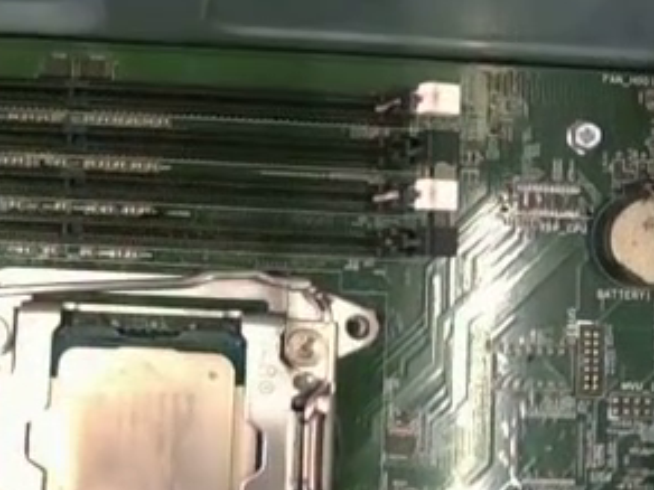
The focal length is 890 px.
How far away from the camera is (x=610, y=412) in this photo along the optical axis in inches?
8.55

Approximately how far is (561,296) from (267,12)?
0.094m

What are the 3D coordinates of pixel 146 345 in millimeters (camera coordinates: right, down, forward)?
(-39, 22, 189)

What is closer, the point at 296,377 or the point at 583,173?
the point at 296,377

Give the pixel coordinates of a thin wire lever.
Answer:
[173, 280]

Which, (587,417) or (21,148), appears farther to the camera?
(587,417)

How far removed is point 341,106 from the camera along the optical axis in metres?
0.206

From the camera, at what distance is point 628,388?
0.716ft

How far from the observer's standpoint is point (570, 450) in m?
0.215

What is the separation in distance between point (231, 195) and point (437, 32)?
58 millimetres

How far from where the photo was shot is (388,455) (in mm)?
206

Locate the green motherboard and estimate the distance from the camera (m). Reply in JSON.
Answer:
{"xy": [516, 359], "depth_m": 0.213}

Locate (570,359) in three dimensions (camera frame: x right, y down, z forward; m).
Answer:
(0.055, 0.026, 0.216)

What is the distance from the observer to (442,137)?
0.195 metres

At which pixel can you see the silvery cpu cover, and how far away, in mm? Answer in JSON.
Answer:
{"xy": [16, 432], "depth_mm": 184}

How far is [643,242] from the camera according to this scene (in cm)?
21.4

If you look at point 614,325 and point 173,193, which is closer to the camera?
point 173,193

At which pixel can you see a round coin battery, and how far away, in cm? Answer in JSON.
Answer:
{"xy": [643, 231], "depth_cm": 21.5}

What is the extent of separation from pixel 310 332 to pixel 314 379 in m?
0.010

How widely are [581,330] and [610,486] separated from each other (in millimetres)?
36

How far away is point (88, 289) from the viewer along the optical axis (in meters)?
0.191
